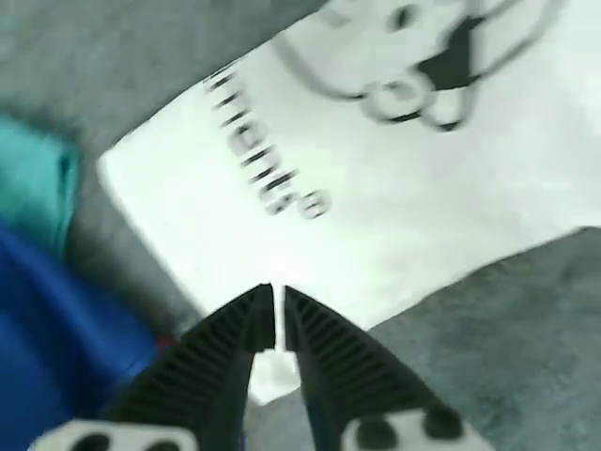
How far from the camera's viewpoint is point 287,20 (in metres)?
0.199

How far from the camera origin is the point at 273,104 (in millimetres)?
208

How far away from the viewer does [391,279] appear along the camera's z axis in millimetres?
222

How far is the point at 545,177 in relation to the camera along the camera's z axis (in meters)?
0.204

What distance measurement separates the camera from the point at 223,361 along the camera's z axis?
0.097 metres

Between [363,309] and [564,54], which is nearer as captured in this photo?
[564,54]

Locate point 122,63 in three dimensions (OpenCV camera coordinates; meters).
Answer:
(-0.087, -0.080, 0.210)

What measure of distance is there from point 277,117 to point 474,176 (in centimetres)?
10.0

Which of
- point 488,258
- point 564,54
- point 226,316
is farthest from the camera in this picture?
point 488,258

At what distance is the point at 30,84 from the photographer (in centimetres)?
21.7

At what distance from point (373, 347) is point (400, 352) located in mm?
142

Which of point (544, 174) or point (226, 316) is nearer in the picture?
point (226, 316)

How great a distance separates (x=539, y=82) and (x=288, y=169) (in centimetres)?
12.2

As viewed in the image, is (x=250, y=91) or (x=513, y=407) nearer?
(x=250, y=91)

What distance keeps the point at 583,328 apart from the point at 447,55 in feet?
0.510

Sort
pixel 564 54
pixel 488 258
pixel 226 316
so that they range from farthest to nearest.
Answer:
pixel 488 258, pixel 564 54, pixel 226 316

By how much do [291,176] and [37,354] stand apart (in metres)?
0.147

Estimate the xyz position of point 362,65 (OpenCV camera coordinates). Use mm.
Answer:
(30, -76, 199)

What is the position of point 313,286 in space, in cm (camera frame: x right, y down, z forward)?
(0.8, 3.2, 22.4)

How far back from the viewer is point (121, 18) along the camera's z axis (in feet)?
0.674

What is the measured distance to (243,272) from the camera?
229mm

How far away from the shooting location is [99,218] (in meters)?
0.230

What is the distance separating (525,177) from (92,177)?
0.219m
